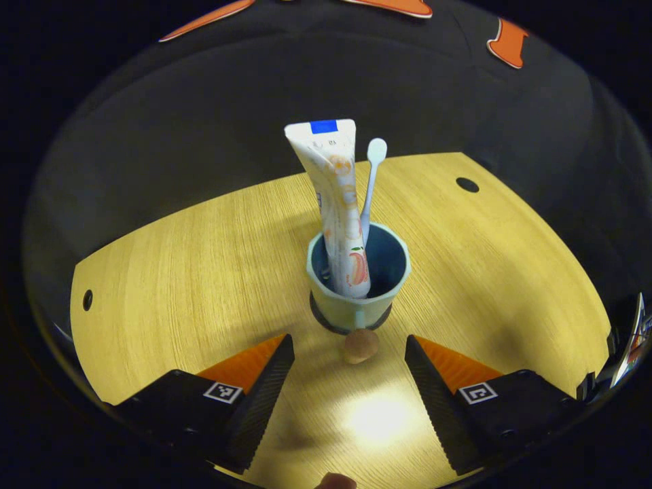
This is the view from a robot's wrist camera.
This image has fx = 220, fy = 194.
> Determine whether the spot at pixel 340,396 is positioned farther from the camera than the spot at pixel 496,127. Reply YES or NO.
NO
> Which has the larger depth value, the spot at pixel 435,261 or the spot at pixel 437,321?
spot at pixel 435,261
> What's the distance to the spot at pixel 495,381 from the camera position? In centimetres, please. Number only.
5.5
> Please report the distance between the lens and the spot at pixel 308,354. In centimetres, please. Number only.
20.0
